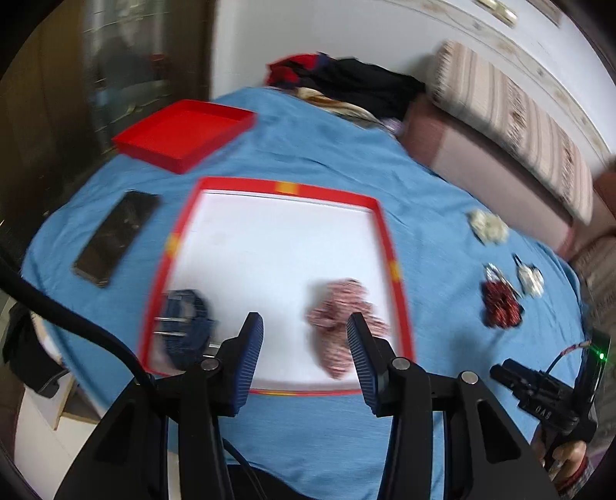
Judging by eye, the point at [337, 357] is 0.198 meters from the camera.
The z-distance from the camera to the point at [404, 210] is 0.399 meters.
The point at [490, 315] lies at roughly 0.293 meters from the camera.
